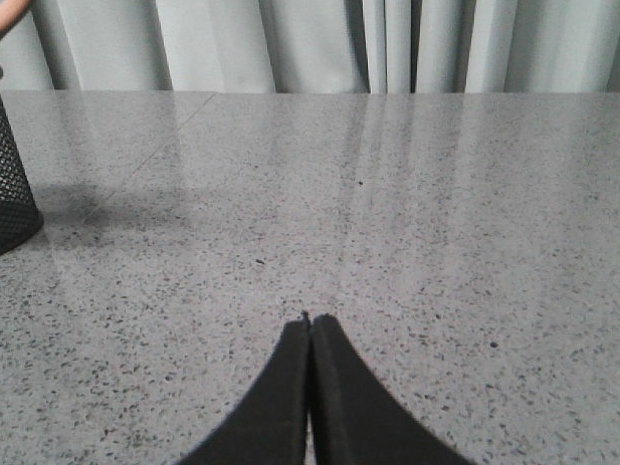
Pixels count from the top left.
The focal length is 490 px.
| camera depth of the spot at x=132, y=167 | 0.40 m |
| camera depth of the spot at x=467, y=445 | 0.18 m |
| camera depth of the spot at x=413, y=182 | 0.36 m |
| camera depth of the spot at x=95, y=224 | 0.32 m |
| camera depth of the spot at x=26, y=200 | 0.30 m |
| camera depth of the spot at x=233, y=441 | 0.07 m |
